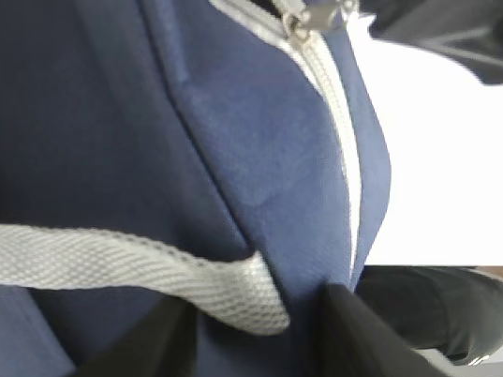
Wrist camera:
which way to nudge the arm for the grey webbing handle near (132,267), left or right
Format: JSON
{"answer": "left"}
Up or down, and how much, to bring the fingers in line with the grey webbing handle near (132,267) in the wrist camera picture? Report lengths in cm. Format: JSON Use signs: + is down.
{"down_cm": -2.7}
